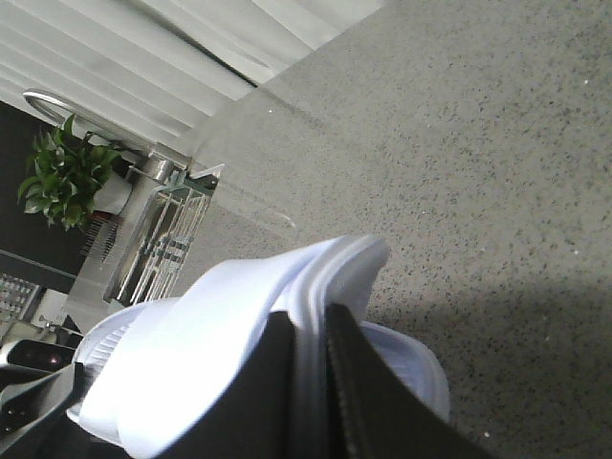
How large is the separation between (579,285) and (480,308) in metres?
0.062

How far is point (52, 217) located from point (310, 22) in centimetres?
131.4

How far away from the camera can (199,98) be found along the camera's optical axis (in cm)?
113.1

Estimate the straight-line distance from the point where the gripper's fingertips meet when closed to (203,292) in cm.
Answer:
7.9

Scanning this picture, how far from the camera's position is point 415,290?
36.0 centimetres

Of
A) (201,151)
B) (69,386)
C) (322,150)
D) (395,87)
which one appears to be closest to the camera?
(69,386)

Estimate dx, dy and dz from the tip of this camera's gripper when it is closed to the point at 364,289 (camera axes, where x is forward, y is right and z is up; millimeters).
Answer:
(16, 15, 12)

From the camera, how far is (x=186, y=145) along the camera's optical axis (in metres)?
1.287

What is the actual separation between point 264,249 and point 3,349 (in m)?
0.304

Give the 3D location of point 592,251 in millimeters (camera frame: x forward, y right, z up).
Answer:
(264, 158, -18)

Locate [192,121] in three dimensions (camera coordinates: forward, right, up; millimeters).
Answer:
(1291, -322, 269)

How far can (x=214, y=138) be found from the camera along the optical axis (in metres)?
1.074

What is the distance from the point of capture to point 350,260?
5.11 inches

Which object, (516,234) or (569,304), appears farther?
(516,234)

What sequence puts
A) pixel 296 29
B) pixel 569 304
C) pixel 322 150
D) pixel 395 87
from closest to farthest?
pixel 569 304, pixel 395 87, pixel 322 150, pixel 296 29

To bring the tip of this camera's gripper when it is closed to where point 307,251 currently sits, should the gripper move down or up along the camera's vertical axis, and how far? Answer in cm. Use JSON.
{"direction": "up", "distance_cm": 2.2}

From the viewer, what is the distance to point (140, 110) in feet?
4.374

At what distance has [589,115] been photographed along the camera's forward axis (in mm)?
304

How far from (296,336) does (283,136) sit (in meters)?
0.649

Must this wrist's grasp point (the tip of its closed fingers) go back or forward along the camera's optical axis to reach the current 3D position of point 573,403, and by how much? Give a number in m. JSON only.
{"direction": "forward", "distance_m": 0.121}

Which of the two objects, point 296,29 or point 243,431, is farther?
point 296,29

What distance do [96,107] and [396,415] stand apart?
1.548 m

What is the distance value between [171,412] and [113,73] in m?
1.165

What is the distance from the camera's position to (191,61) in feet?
3.181

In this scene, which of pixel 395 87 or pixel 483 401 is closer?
pixel 483 401

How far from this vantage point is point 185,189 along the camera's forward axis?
115.0 cm

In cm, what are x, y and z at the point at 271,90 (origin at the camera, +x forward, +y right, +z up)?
(87.9, -7.2, 24.2)
